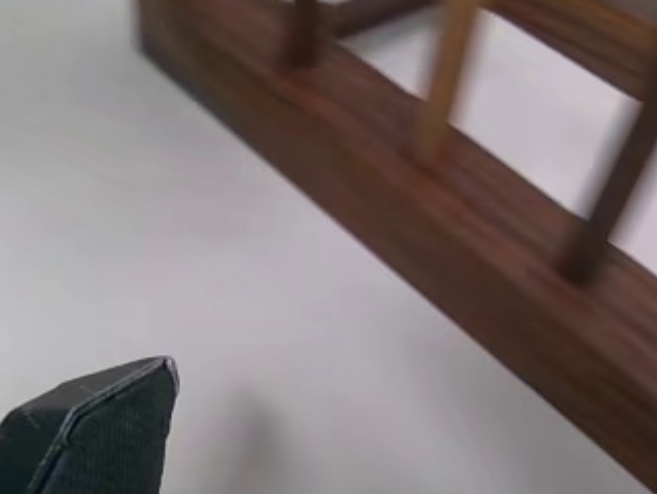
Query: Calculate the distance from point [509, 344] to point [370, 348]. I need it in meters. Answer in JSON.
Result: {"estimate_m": 0.025}
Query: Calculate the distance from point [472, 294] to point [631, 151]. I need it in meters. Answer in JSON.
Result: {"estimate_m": 0.037}
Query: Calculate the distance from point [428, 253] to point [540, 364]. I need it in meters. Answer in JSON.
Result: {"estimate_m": 0.029}
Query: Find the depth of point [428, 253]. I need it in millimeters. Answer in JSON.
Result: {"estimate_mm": 151}
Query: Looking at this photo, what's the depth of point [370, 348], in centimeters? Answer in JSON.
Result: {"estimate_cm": 14.3}
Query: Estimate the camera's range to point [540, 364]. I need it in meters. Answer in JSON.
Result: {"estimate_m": 0.138}
